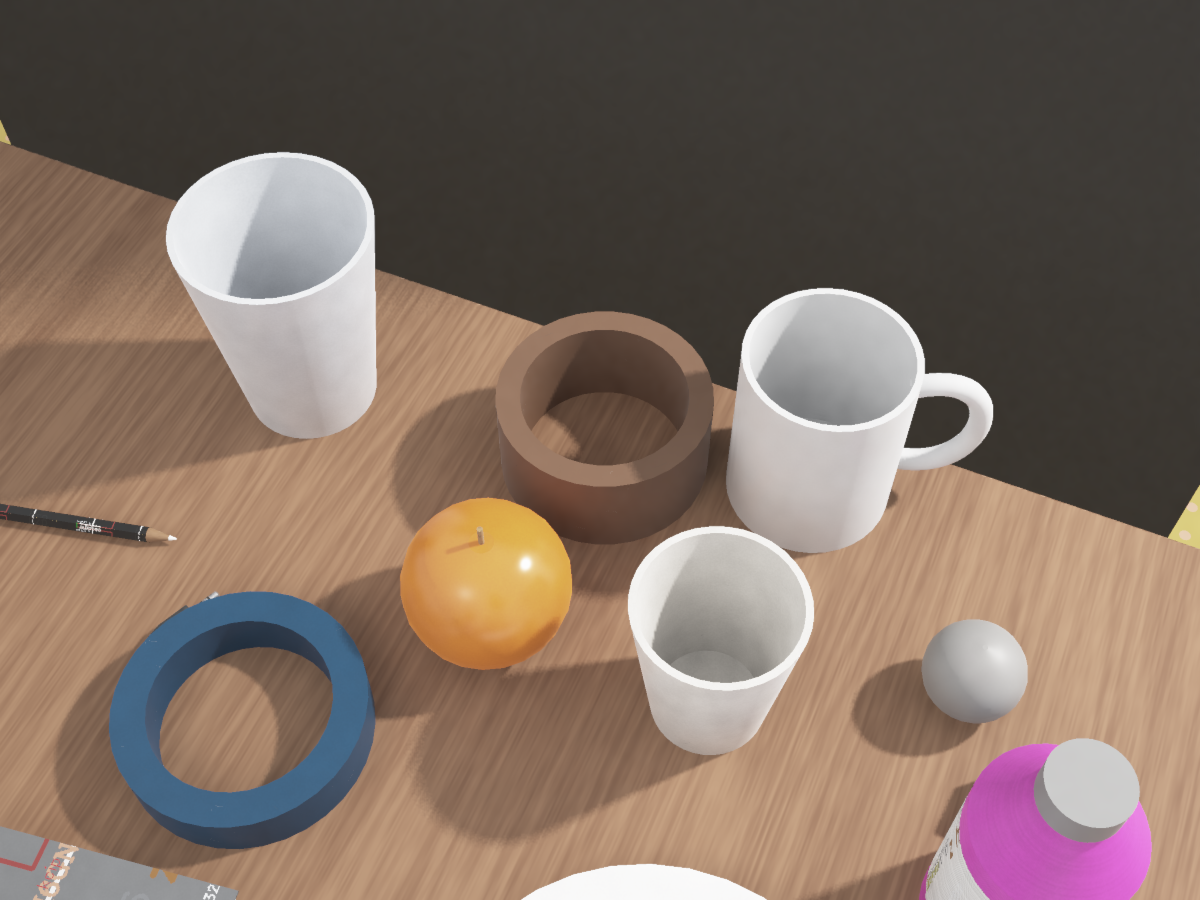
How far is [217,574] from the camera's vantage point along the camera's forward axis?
66.6 centimetres

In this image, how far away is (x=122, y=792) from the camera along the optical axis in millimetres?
607

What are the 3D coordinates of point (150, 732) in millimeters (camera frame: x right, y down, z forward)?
(-184, 116, 606)

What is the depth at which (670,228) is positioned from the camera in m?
1.033

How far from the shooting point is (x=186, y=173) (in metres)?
1.225

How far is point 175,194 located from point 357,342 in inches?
26.16

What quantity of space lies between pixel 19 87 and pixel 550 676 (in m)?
0.848

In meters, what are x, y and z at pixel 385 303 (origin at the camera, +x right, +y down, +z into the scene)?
(-0.110, -0.075, 0.756)

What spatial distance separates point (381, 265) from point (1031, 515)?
0.675m

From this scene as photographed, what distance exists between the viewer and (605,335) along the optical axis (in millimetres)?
688

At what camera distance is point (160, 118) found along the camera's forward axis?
46.45 inches

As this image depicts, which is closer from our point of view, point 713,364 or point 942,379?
point 942,379

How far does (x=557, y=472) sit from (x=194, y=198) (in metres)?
0.198

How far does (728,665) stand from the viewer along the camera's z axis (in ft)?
2.085

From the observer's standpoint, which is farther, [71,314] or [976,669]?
[71,314]

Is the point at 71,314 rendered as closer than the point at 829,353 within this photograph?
No

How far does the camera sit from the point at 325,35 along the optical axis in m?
1.025
